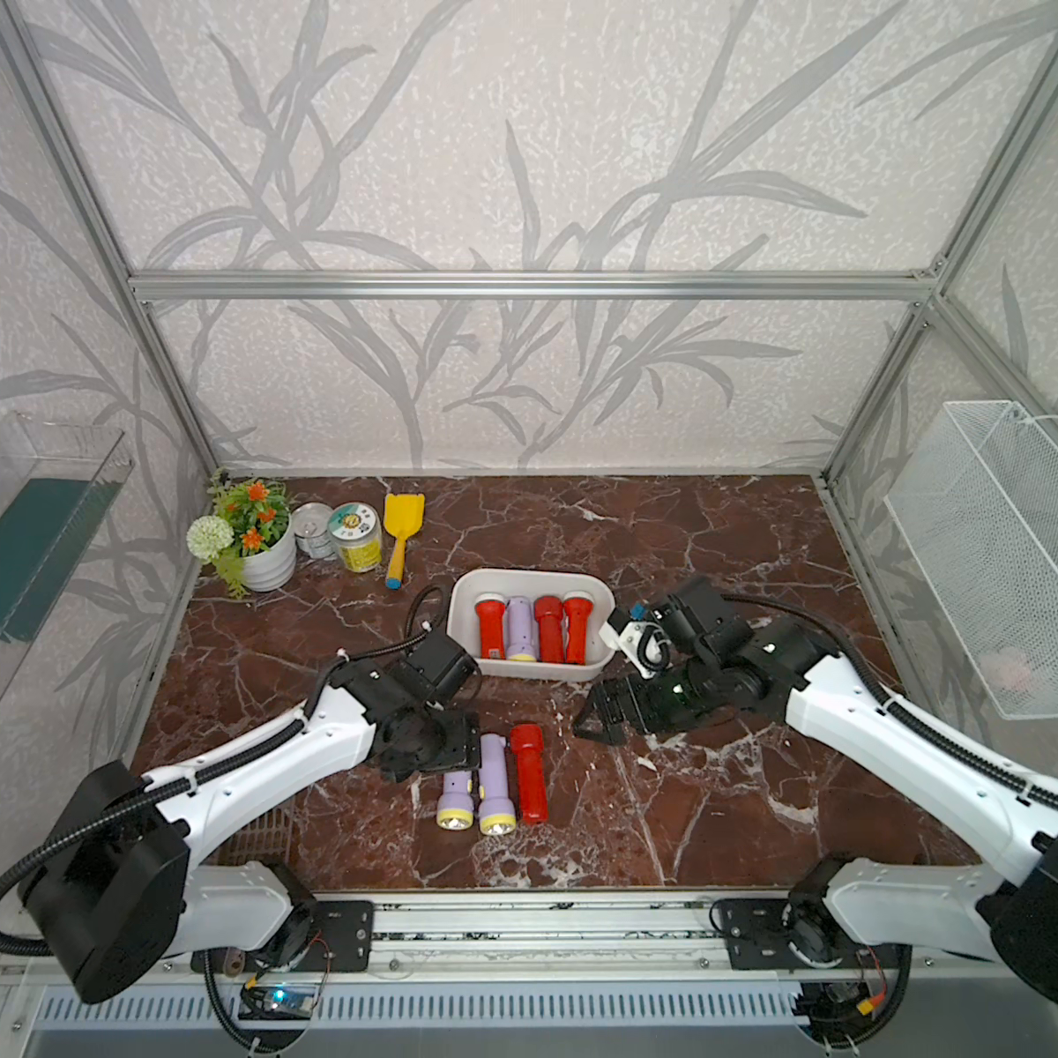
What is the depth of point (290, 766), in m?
0.51
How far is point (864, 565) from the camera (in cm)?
116.1
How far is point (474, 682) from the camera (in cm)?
70.2
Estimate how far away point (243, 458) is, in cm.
124.8
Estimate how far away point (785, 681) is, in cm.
53.6
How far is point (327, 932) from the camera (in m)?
0.75
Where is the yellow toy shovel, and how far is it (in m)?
(404, 513), 1.161 m
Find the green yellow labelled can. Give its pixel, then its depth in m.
(356, 527), 1.044 m
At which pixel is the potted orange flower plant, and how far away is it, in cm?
(249, 537), 96.9 cm
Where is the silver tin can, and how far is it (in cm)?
(316, 535), 107.1 cm
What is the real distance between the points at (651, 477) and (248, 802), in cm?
94.5
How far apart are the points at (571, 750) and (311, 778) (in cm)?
45.3
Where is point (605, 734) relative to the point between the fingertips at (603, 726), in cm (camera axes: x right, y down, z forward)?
-1.2, -1.7, -8.7
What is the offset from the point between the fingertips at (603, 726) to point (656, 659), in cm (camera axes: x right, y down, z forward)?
4.8, -9.1, -5.8
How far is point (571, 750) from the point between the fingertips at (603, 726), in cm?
15.1
